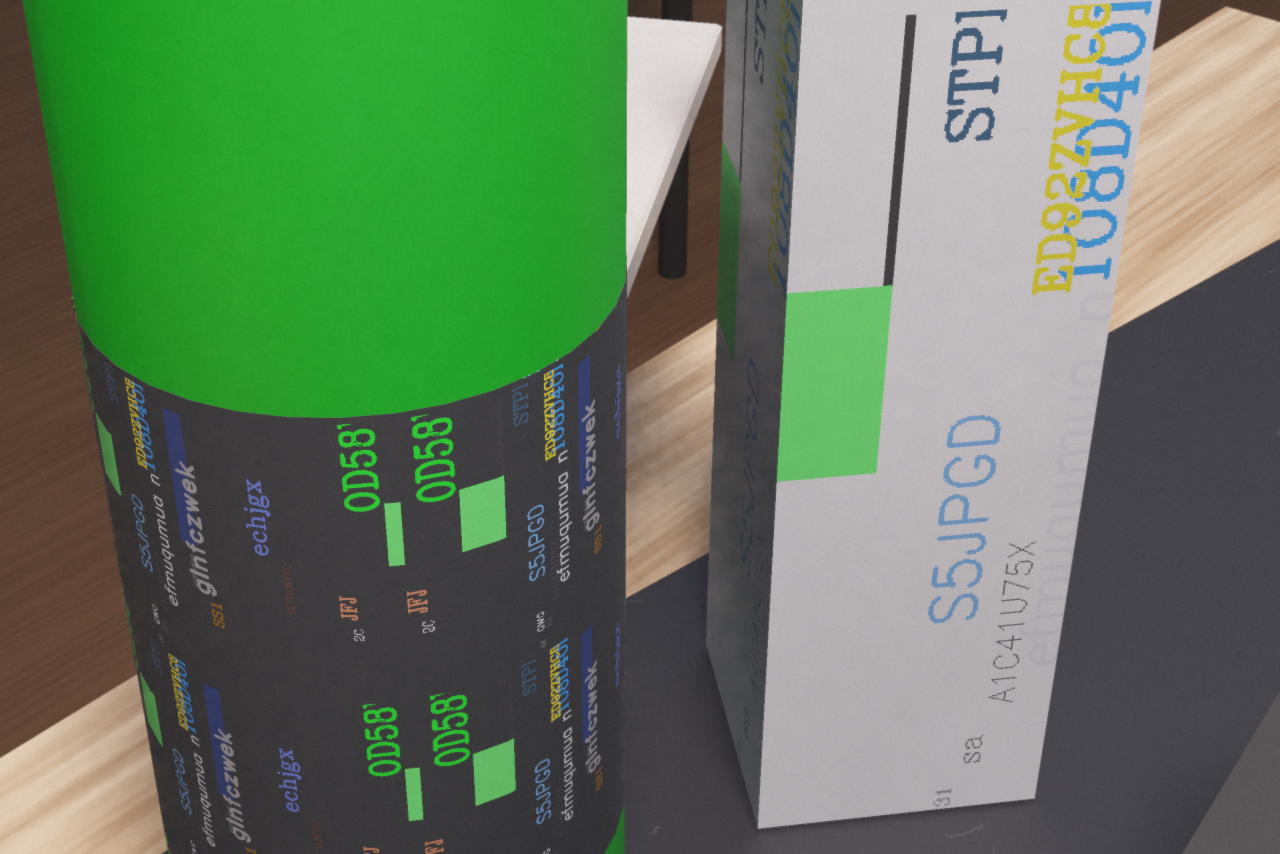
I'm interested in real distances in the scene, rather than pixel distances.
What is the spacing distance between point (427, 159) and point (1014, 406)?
154 mm

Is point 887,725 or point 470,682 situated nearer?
point 470,682

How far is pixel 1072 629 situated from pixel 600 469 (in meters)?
0.205

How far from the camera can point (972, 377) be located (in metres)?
0.385

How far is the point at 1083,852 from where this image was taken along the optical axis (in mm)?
439

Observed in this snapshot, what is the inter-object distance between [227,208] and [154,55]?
2.3 centimetres

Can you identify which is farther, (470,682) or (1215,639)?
(1215,639)

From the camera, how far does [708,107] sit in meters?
2.331

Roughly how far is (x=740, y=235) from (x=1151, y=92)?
1.289 ft

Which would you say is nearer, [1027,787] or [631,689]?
[1027,787]

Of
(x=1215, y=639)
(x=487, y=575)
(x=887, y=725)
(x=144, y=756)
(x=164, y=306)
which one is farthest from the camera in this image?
(x=1215, y=639)

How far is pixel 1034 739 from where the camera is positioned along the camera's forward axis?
0.441 m

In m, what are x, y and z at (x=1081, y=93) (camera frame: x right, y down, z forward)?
(0.076, -0.057, 0.355)

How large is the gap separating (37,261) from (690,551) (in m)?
1.636

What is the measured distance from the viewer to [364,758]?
33.4 cm

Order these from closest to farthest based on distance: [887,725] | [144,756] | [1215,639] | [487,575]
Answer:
[487,575] → [887,725] → [144,756] → [1215,639]

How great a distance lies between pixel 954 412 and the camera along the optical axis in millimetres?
389

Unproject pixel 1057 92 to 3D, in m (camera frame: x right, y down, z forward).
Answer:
(0.071, -0.057, 0.354)

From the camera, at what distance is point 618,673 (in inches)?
14.50

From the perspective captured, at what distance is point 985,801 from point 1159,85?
389 mm

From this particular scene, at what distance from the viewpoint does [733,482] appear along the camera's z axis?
0.438 meters

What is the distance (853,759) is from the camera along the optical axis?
43.6 centimetres

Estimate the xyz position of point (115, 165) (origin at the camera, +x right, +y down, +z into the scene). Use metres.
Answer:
(-0.072, -0.036, 0.283)
